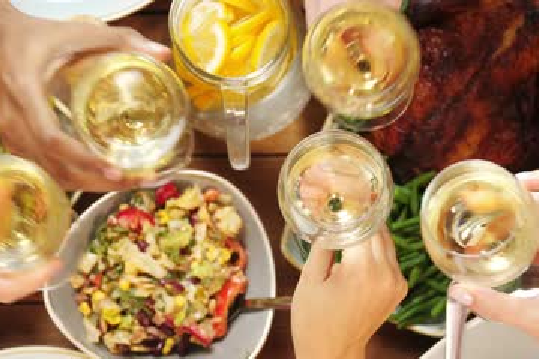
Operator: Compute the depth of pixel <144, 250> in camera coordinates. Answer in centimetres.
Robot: 97.9cm or so.
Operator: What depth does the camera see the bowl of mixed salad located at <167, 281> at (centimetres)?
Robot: About 97.3cm from the camera.
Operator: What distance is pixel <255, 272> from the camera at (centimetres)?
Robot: About 99.0cm.
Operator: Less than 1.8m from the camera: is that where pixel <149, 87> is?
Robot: Yep
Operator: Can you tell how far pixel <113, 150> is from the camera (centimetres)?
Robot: Its depth is about 87.8cm.
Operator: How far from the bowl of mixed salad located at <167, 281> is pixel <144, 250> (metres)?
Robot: ~0.031m
